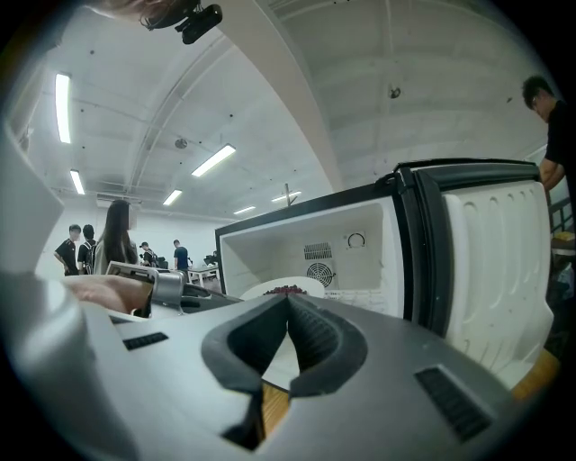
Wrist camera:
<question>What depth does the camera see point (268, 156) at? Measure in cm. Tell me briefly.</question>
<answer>The estimated depth of point (268, 156) from the camera is 340.5 cm.</answer>
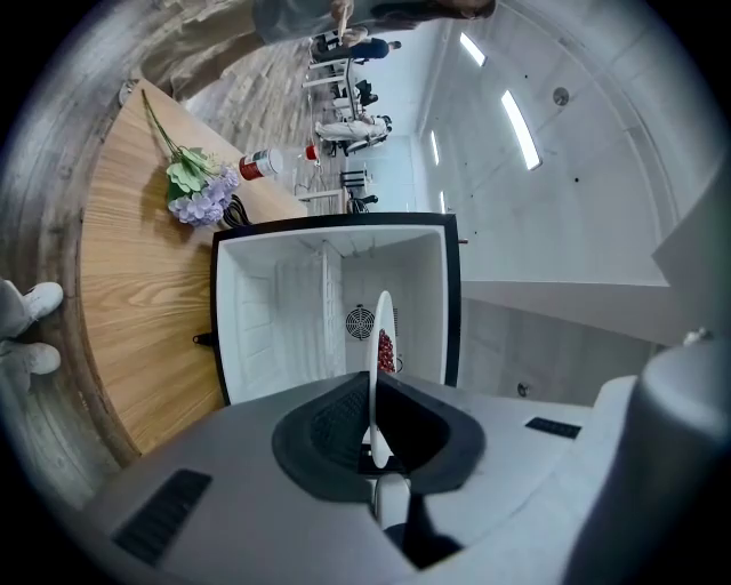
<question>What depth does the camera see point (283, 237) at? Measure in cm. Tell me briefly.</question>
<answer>The estimated depth of point (283, 237) from the camera is 26.5 cm.</answer>
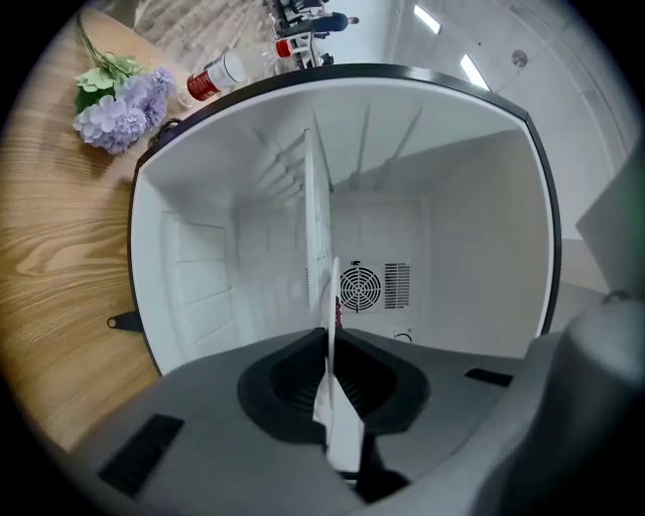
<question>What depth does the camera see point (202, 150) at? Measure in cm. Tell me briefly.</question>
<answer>The estimated depth of point (202, 150) from the camera is 10.4 cm.</answer>
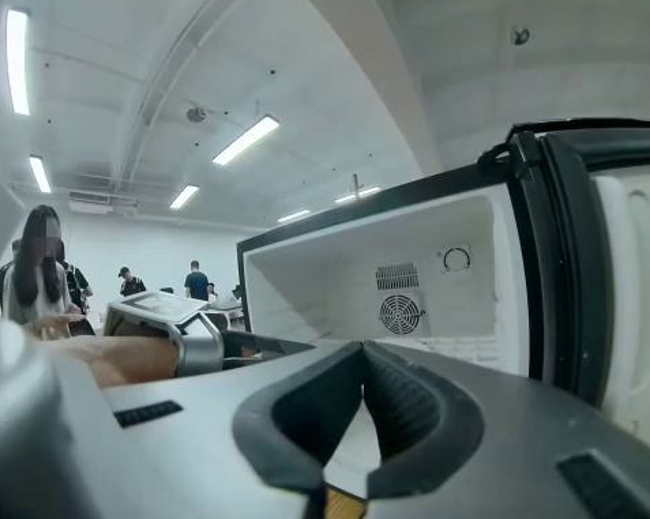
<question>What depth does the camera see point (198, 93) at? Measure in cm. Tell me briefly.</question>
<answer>The estimated depth of point (198, 93) from the camera is 206.1 cm.</answer>
